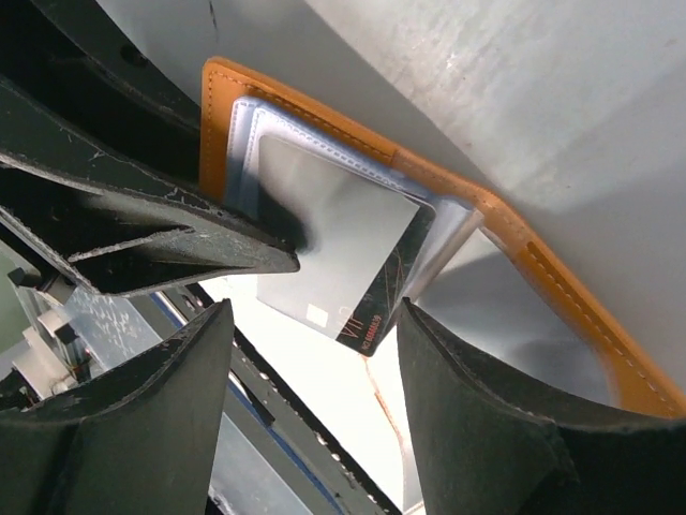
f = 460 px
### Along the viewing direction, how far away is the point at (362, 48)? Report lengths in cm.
~12.3 cm

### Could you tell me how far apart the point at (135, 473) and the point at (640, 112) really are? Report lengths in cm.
~11.0 cm

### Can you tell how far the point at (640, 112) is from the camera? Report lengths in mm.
~92 mm

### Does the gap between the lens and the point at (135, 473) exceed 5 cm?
yes

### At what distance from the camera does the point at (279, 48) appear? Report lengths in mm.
~141 mm

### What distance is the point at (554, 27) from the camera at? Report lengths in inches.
~3.7 in

